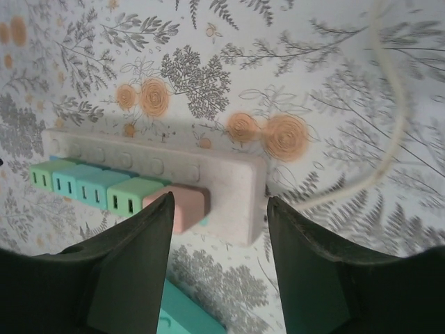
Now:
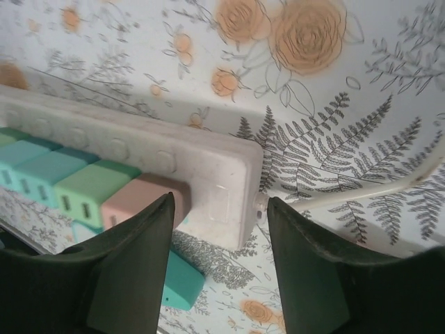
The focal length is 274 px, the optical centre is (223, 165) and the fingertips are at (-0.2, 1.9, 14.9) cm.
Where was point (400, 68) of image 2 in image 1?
[346, 156]
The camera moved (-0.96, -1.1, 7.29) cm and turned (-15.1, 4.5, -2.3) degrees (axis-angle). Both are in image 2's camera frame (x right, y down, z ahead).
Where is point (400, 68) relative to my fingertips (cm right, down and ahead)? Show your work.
Match in image 1: (346, 156)
Lens distortion: small
Corrected for the turn = (346, 156) rotated by (15.1, -4.5, 2.3) degrees = (327, 88)
Shift in x = 327 − 400 = -73 px
Pixels from centre = 327 − 223 = 104 px
Depth = (focal length × move right − pixels from centre × move ahead) ÷ shift = (274 × (-0.96) − 104 × 7.29) ÷ (-73) = (-263.04 − 758.16) ÷ (-73) = -1021.2 ÷ (-73) = 14.0 cm
Right of the camera ≈ 9.2 cm
Down from the camera ≈ -5.0 cm
Offset = (right, down, depth) − fingertips = (9.2, -5.0, 14.0) − (-0.2, 1.9, 14.9) = (9.4, -6.9, -0.9) cm
Between the fingers? no
